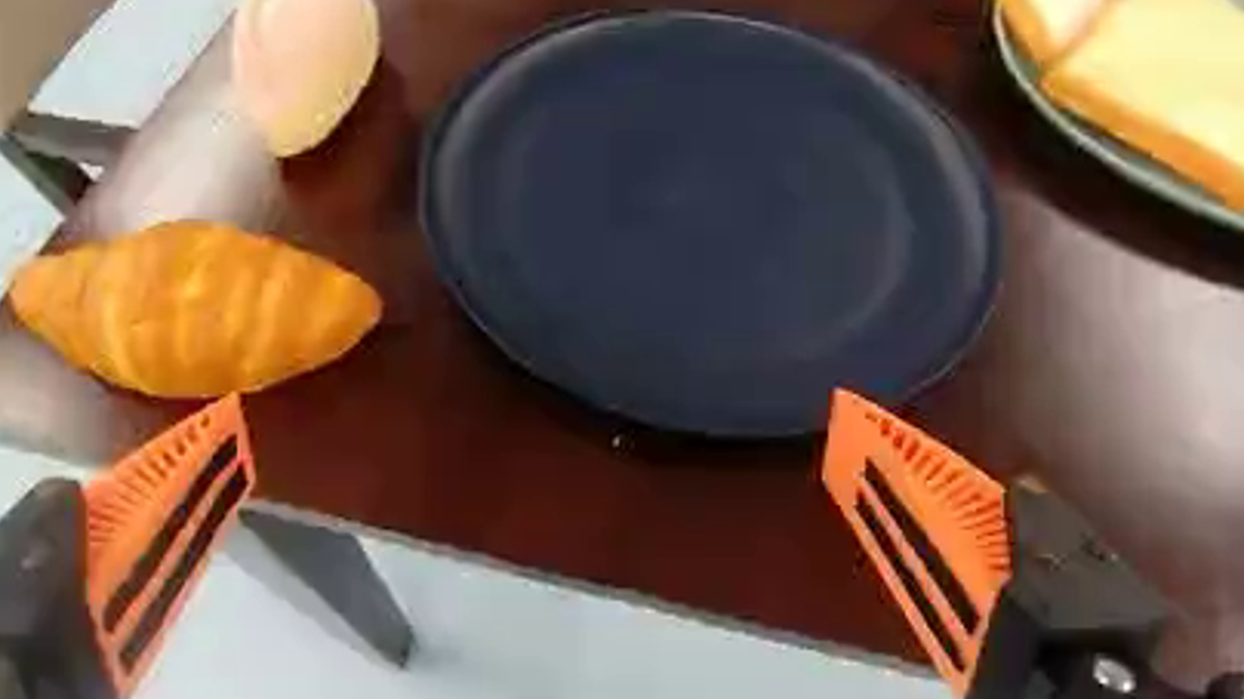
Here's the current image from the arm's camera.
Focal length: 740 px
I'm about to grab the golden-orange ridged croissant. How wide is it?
0.065m
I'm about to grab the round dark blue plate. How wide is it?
0.246m
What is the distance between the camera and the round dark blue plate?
It's 0.333m away.
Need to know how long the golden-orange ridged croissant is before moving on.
About 0.139m, I think.
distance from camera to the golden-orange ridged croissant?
About 0.262m from the camera.
